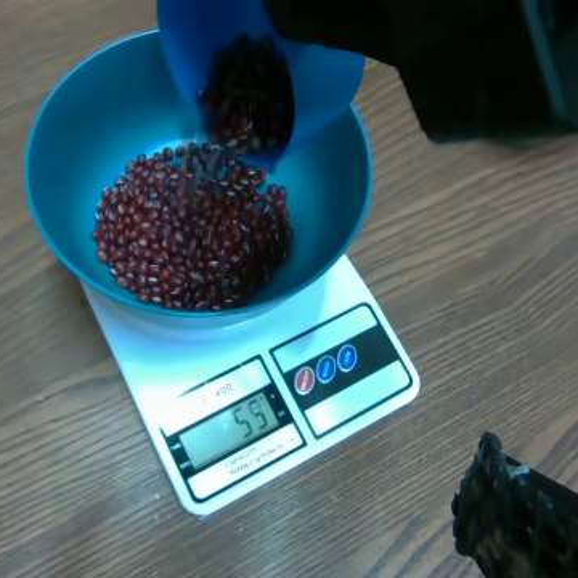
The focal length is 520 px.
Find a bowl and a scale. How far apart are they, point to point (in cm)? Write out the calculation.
Bowl: at (55, 177), depth ≈ 26.6 cm
Scale: at (254, 400), depth ≈ 28.8 cm
Gap across the image ≈ 15.7 cm
Depth gap = 28.8 - 26.6 = 2.2 cm
Total distance = sqrt(gap across the image^2 + depth gap^2) = sqrt(15.7^2 + 2.2^2) = 15.9 cm
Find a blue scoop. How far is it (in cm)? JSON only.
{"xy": [260, 81], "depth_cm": 19.1}
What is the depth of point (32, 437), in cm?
29.2
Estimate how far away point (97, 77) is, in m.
0.276
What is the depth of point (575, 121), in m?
0.069
